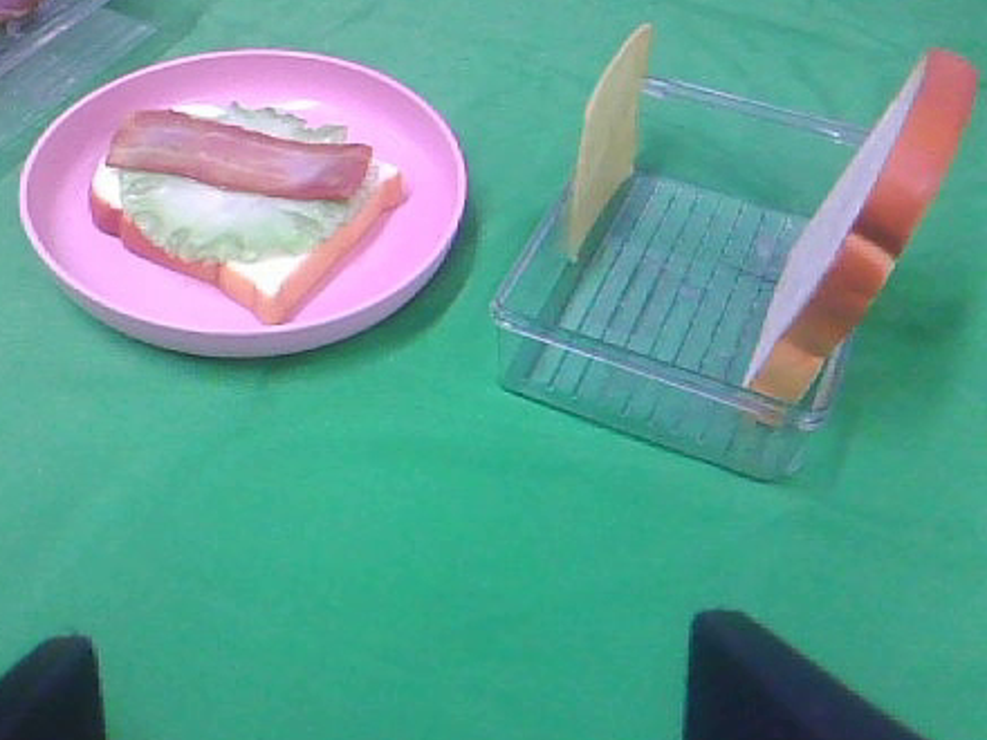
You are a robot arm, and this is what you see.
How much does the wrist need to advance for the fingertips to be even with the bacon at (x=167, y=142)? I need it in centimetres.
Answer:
I'd say 44 cm.
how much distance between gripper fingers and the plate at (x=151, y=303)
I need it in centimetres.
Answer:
Approximately 40 cm.
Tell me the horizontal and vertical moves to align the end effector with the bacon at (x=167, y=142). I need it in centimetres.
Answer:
9 cm to the left and 0 cm up in the gripper's own frame.
